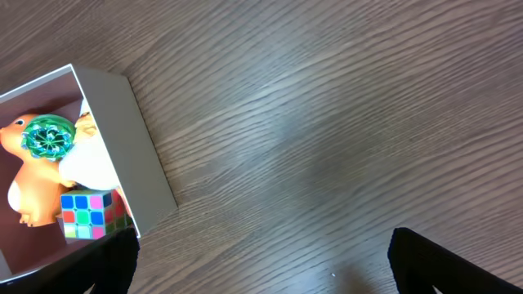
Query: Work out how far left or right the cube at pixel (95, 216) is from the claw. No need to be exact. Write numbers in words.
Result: One hundred ninety-nine millimetres to the left
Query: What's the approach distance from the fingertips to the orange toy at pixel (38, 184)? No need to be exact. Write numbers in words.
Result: One hundred ninety-five millimetres
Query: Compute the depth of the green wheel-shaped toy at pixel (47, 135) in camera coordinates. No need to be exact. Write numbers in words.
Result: Three hundred five millimetres
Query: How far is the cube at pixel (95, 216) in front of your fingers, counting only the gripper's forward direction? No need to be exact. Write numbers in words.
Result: One hundred eighty millimetres
